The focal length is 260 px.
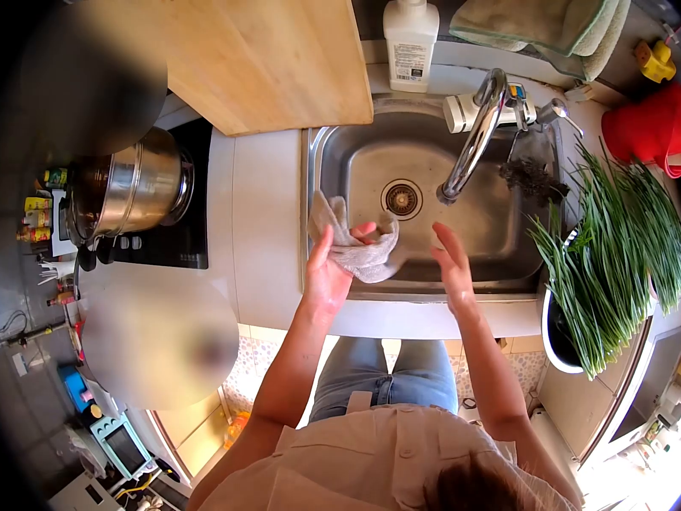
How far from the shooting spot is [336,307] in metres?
0.35

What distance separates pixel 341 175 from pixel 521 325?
1.869 ft

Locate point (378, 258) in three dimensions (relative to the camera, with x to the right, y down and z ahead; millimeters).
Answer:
(49, 4, 336)

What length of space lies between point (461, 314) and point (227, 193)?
1.775 ft

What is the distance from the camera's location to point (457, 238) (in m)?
0.38

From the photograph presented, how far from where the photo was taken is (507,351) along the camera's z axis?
1.15 meters

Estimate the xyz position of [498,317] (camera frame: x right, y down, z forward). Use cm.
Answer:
(33.1, 13.3, 46.7)

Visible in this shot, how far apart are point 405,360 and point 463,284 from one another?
0.37 meters

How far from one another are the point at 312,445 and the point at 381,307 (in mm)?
1707

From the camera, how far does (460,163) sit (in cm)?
23.5

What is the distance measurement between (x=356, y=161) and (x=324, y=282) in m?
0.42

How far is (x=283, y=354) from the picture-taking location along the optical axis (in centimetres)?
33.4

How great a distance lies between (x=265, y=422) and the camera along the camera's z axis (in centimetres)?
28.1

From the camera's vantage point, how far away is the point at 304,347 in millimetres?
328

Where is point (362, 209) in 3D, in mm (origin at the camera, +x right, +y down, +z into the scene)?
(57, -122, 680)

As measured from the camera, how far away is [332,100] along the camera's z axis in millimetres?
392

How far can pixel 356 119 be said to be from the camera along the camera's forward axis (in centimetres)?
44.1
